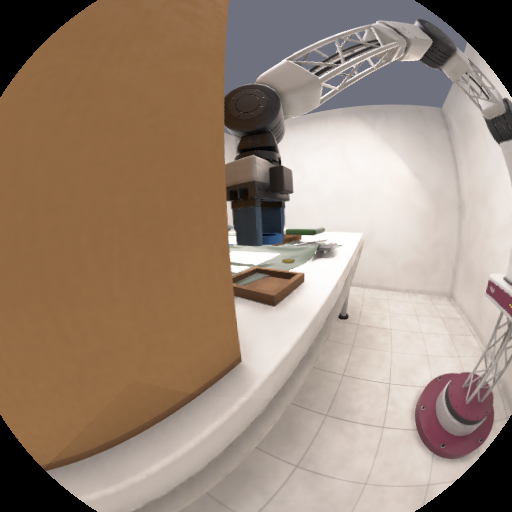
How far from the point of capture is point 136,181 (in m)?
0.068

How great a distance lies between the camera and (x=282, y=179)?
0.213 meters

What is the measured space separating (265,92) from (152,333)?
0.289m

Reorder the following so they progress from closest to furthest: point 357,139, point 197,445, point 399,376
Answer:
point 197,445 → point 399,376 → point 357,139

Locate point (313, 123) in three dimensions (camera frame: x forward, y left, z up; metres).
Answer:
(1.888, -0.768, 1.769)

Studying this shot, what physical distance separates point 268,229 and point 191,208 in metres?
0.202

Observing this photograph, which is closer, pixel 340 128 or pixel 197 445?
pixel 197 445

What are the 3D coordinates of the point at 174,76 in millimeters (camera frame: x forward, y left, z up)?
(66, 52, 113)

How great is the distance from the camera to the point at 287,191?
22.4cm

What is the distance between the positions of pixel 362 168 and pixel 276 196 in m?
2.133

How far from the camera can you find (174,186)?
0.086m

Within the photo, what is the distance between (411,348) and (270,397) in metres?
1.385

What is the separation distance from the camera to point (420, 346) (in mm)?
806

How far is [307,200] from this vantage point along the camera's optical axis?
221.8 cm

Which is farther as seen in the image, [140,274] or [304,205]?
[304,205]

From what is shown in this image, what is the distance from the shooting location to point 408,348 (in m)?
0.839

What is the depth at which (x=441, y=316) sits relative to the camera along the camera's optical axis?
3.316 feet

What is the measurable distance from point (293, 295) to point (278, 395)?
0.164 m

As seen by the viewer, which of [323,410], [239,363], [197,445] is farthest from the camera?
[323,410]

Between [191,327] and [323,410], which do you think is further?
[323,410]

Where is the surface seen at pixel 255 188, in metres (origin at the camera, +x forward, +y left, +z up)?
(0.203, 0.001, 0.079)

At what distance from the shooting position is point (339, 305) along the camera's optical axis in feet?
1.089

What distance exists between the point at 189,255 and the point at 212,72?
14.3 centimetres
